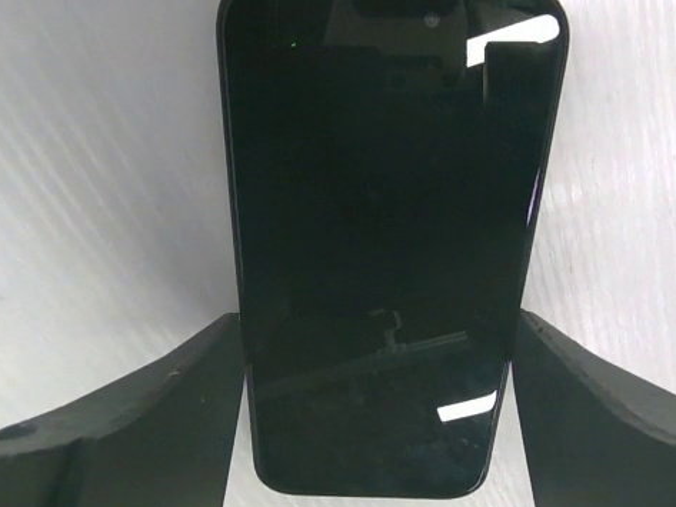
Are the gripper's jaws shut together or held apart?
The gripper is partly open, with its two fingers held apart on either side of an object.
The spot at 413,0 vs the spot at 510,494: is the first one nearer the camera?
yes
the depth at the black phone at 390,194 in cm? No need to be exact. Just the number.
13
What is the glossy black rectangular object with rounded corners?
It looks like a smartphone with its screen off.
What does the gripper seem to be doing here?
Grasping a phone
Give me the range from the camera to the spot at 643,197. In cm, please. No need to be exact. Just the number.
13
